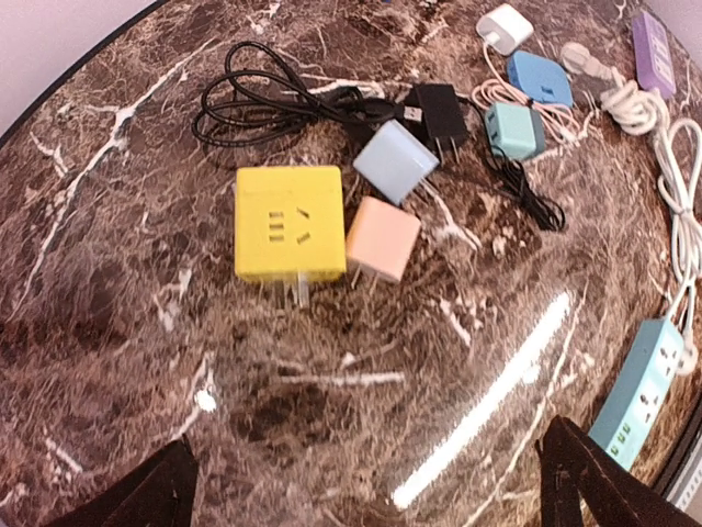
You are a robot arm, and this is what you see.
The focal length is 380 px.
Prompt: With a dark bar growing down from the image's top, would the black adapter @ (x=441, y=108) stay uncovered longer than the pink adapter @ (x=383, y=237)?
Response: no

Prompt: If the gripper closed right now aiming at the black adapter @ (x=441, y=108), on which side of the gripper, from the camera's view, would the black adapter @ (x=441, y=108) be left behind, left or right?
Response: right

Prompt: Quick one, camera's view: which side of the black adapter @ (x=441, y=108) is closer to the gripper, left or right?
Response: left

